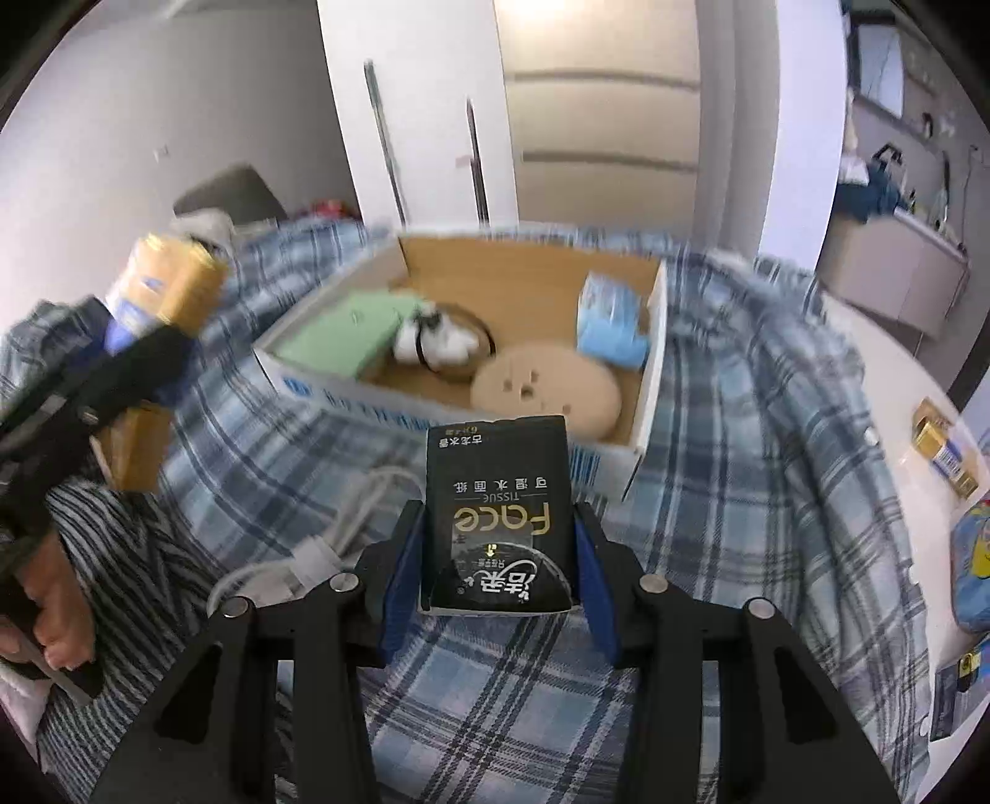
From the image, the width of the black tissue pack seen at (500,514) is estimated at 4.3 centimetres.
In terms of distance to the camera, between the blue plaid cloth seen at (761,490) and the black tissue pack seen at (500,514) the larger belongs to the blue plaid cloth.
